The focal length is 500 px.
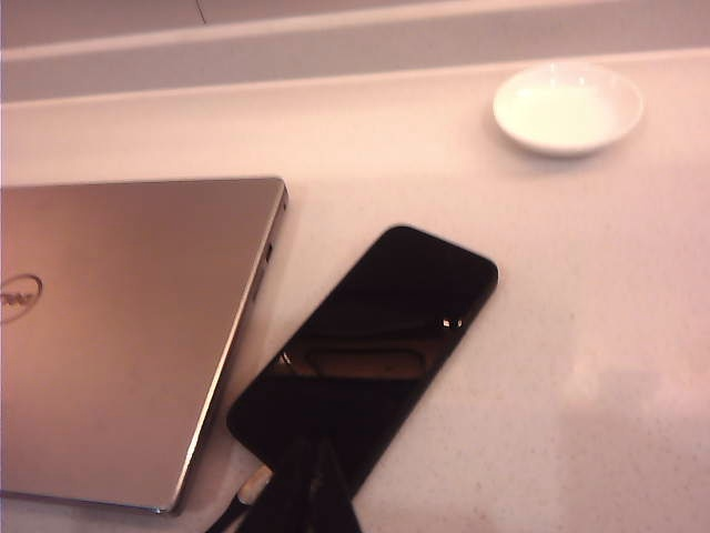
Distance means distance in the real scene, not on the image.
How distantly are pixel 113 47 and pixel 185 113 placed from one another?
0.323 ft

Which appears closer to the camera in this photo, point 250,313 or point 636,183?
point 250,313

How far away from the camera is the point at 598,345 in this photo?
268 mm

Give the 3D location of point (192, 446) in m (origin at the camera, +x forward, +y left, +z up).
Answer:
(0.245, 0.082, -0.088)

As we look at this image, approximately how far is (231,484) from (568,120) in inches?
13.33

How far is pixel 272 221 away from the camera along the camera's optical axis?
13.44 inches

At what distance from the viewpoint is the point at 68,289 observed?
0.329 m

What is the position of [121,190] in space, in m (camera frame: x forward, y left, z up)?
(0.389, 0.184, 0.057)

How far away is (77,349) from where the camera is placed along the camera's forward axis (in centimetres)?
29.5

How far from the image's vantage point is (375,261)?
315 millimetres

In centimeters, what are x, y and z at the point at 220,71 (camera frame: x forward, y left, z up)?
(49.7, 13.8, 18.9)

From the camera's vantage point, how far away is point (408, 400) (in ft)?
0.837

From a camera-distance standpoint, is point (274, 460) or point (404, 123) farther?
point (404, 123)

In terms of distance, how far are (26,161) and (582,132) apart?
1.616 feet

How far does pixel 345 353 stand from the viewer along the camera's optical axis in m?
0.277

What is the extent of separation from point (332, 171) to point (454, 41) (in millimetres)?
167

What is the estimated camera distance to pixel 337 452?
0.244 metres

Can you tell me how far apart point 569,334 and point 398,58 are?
303 millimetres

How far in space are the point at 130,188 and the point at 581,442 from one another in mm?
350

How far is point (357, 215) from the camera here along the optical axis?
1.183 ft

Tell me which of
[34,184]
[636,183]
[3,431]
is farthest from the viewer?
[34,184]

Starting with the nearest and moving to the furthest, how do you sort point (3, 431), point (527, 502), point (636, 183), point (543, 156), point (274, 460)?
1. point (527, 502)
2. point (274, 460)
3. point (3, 431)
4. point (636, 183)
5. point (543, 156)

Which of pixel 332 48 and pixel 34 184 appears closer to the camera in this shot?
pixel 34 184
